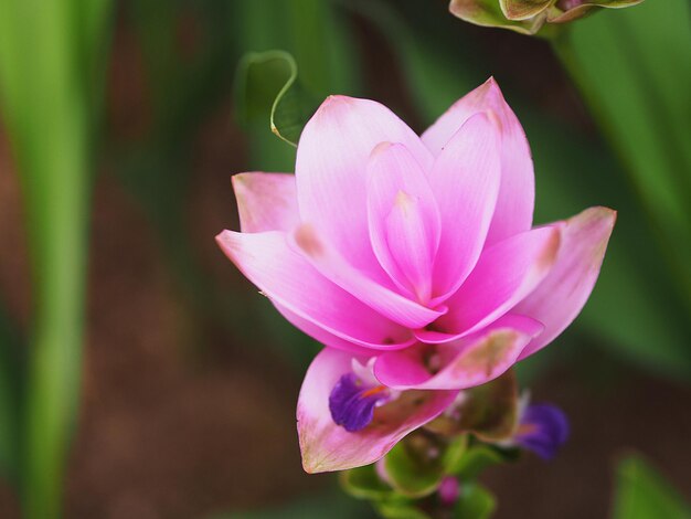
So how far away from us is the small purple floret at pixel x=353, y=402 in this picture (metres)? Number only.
0.292
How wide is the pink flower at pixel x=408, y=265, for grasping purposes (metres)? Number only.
0.083
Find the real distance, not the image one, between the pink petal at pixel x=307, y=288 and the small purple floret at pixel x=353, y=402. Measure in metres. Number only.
0.026
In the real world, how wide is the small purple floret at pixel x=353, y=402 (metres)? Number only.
0.011
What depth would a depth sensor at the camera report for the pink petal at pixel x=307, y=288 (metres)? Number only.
0.294
